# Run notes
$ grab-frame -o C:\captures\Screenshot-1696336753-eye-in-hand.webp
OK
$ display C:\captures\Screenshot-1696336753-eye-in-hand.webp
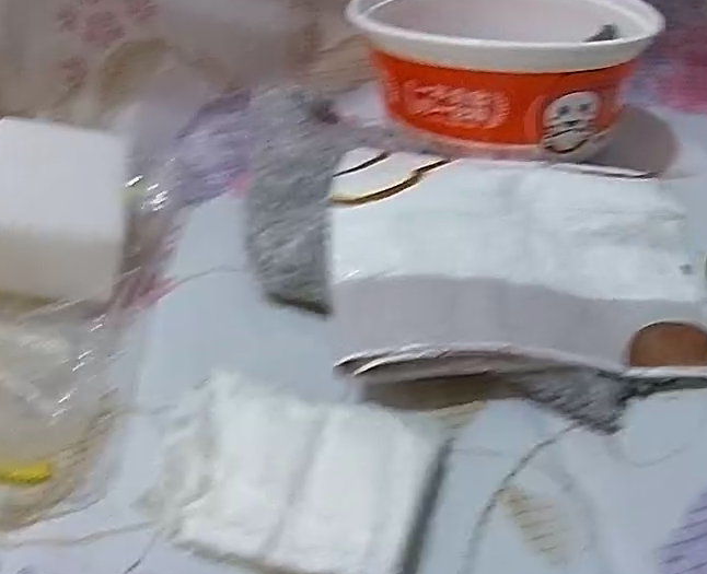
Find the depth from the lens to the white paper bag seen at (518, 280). Estimated at 196mm.
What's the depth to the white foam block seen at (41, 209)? Depth: 240mm.
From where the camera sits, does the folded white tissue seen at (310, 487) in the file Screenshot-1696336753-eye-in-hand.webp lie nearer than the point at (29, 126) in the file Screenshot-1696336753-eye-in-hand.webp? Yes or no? Yes
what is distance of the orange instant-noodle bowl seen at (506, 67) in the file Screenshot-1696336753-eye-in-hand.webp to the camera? Approximately 254mm.
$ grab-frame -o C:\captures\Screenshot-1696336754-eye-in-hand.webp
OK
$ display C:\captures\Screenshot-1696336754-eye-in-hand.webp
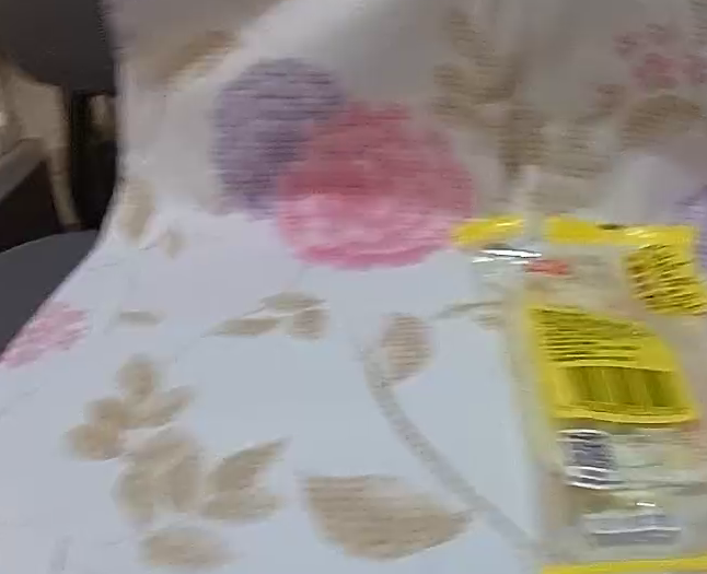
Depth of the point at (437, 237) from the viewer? That's 344mm.
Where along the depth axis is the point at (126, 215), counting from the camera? About 392mm.
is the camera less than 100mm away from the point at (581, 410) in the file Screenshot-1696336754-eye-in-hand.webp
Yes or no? No
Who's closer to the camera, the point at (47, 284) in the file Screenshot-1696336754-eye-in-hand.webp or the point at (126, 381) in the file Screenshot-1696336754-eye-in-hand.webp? The point at (126, 381) in the file Screenshot-1696336754-eye-in-hand.webp is the nearer one.
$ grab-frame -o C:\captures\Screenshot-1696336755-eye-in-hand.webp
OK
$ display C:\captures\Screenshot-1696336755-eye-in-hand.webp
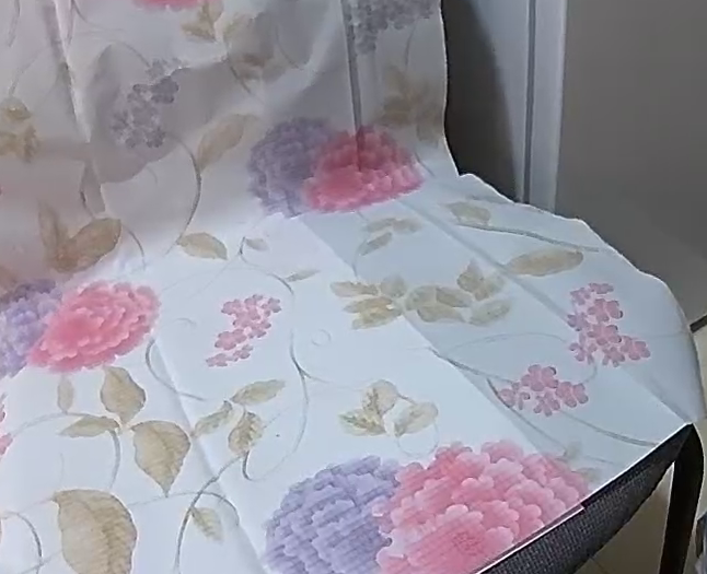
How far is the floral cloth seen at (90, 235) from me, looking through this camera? I'd say 513mm.
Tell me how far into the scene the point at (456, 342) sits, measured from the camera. Approximately 391mm.
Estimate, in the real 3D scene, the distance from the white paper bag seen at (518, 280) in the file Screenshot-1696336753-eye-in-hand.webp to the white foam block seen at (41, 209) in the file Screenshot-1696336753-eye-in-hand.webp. About 177mm apart.
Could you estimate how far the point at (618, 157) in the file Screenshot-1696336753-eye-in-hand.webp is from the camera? It's roughly 315mm from the lens.
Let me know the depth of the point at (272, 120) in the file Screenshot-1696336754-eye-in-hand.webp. 354mm, roughly.
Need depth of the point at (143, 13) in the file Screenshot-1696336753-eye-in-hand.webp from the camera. It's 328mm away.
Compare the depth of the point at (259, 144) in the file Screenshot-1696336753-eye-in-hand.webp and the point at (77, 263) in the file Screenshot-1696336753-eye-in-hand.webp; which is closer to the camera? That would be the point at (77, 263) in the file Screenshot-1696336753-eye-in-hand.webp.
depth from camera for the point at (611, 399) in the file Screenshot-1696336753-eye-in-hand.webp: Its depth is about 178mm.
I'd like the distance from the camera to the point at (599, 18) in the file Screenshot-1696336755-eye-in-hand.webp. Looks like 579mm.
